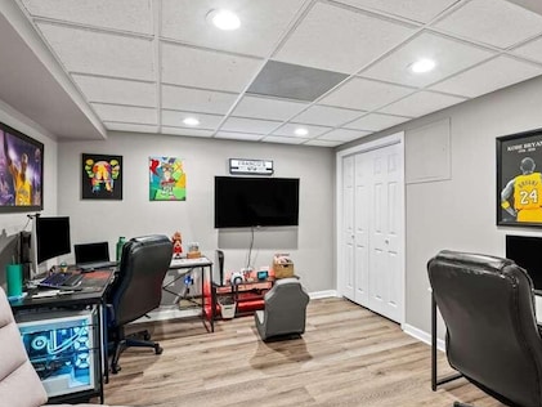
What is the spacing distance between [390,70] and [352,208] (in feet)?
9.15

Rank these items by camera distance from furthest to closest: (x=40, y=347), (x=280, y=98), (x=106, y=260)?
(x=106, y=260) > (x=280, y=98) > (x=40, y=347)

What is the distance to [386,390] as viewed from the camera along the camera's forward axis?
94.1 inches

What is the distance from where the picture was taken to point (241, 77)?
8.07ft

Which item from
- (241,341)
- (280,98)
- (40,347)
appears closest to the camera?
(40,347)

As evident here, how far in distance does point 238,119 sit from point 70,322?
2.38 meters

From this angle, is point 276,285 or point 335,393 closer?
point 335,393

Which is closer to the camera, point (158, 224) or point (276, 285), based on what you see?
point (276, 285)

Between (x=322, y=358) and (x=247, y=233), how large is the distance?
222 centimetres

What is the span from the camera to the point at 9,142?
2772mm

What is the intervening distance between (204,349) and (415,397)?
6.59 feet

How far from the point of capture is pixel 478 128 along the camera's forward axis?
2751mm

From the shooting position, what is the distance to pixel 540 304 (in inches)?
76.9

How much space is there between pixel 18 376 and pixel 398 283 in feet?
11.4

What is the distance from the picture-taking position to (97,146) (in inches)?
167

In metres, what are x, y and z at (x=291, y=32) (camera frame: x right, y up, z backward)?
(0.13, 0.94, -1.82)

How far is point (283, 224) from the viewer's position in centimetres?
489

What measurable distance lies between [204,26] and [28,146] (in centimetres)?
232

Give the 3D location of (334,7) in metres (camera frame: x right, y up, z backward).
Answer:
(0.32, 0.95, -1.57)

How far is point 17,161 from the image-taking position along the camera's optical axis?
2911mm

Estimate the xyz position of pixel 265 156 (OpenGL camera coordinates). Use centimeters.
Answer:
(-4, 69, -487)

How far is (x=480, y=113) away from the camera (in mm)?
2734
